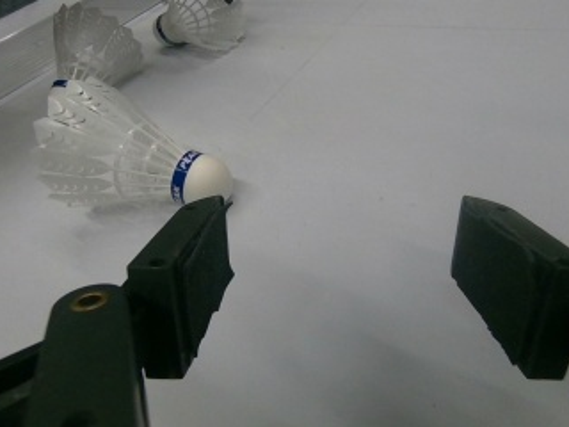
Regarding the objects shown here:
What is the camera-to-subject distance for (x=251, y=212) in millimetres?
181

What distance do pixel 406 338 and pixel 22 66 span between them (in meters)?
0.43

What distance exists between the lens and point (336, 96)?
0.766 feet

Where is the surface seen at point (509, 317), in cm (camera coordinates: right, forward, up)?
(4.7, 7.8, -2.2)

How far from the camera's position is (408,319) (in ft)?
0.42

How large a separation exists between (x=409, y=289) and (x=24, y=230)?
198 millimetres

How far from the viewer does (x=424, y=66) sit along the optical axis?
23.7cm

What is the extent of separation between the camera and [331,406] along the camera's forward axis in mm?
116

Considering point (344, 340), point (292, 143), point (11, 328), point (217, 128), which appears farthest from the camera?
point (217, 128)

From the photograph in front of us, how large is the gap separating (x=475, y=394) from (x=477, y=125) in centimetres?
13.3

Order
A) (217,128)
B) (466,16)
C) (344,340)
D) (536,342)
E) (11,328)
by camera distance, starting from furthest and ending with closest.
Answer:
(466,16)
(217,128)
(11,328)
(344,340)
(536,342)

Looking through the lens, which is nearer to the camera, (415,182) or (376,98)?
(415,182)

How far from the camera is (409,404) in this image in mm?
111

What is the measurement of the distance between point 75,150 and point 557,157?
0.690ft

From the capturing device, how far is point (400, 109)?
0.21 m

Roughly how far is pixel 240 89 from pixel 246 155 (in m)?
0.07

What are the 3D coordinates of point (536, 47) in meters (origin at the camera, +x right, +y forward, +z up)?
(0.155, 0.227, 0.103)

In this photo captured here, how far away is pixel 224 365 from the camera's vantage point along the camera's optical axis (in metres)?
0.13

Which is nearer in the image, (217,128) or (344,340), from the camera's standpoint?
(344,340)

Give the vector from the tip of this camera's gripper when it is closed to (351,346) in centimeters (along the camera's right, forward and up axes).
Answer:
(0.6, 1.6, -3.6)

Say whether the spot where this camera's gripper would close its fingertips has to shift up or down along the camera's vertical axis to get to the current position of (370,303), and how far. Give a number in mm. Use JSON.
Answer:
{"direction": "down", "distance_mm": 24}

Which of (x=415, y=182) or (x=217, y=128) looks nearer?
(x=415, y=182)

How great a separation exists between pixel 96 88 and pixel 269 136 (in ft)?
0.29

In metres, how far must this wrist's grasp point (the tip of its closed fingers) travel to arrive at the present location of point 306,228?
0.06

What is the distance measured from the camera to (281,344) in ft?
0.44

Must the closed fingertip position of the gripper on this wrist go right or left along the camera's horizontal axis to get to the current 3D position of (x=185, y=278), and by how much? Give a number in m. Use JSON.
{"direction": "left", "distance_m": 0.035}

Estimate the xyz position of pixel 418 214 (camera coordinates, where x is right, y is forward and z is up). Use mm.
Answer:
(57, 159, 0)
